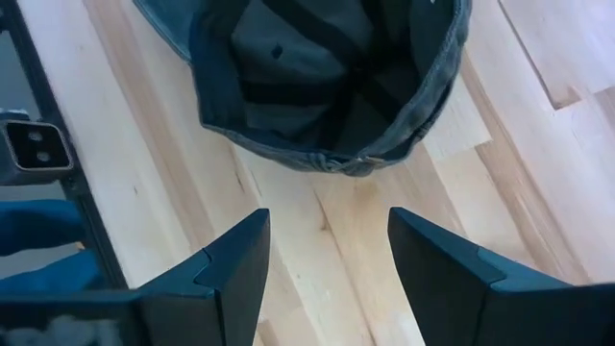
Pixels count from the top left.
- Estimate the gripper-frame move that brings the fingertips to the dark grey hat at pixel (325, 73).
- 0.4 cm right / 4.3 cm up / 14.8 cm forward
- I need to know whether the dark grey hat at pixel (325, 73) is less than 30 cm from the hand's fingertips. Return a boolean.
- true
